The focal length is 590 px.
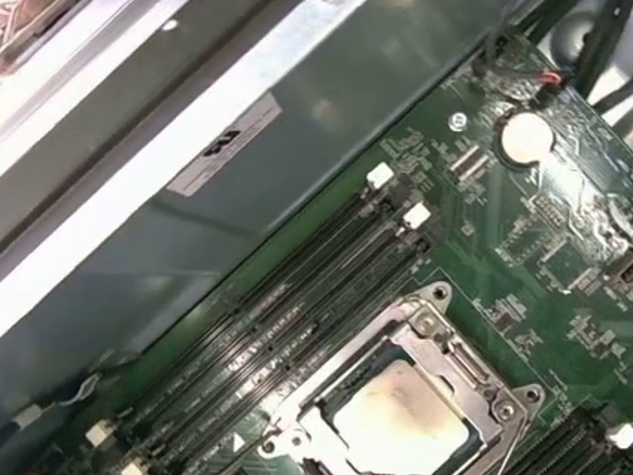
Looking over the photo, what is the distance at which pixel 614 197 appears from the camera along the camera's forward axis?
0.230 metres

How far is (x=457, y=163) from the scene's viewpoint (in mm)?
237

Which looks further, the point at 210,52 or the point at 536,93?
the point at 536,93

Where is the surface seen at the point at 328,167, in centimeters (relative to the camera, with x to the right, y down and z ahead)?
(0.5, -2.7, 23.1)

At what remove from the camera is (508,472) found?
22.5 centimetres

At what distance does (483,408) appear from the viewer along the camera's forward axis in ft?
0.733

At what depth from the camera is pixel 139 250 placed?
149 mm

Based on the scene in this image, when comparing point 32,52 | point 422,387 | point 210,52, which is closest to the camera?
point 210,52

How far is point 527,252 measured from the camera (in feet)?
0.762

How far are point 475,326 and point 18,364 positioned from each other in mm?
160

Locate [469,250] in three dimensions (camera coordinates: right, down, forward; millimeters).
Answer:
(62, 5, 235)

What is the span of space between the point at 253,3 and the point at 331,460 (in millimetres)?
184

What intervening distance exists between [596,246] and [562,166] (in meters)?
0.035

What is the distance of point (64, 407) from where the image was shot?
9.01 inches

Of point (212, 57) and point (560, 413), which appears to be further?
point (560, 413)

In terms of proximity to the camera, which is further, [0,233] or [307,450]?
[307,450]

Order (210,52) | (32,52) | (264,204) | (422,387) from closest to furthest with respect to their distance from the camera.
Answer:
(210,52) < (264,204) < (422,387) < (32,52)

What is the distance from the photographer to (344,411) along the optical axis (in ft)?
0.748

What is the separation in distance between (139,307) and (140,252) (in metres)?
0.048

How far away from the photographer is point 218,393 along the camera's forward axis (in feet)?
0.787

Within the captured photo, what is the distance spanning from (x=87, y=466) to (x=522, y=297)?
192 millimetres

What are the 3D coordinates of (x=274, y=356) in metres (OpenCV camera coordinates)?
(-0.017, 0.048, 0.239)

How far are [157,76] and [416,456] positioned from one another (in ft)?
0.595
